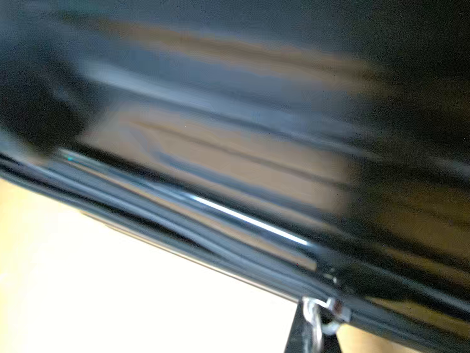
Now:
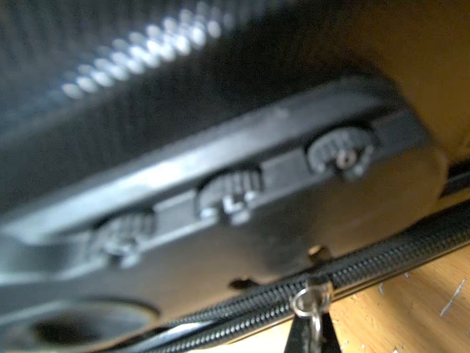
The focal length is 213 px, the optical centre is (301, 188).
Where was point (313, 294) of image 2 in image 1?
moved
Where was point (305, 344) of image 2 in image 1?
on the gripper
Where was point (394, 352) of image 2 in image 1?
out of view
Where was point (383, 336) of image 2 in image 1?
out of view
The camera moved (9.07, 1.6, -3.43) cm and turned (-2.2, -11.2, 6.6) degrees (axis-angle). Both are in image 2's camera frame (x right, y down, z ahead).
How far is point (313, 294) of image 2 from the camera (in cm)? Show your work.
Match in image 1: it moved, so can't triangulate
Depth by eye ≈ 8.2 cm
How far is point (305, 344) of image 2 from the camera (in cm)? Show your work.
Match in image 1: it moves with the camera, so can't triangulate
Depth by eye ≈ 7.1 cm
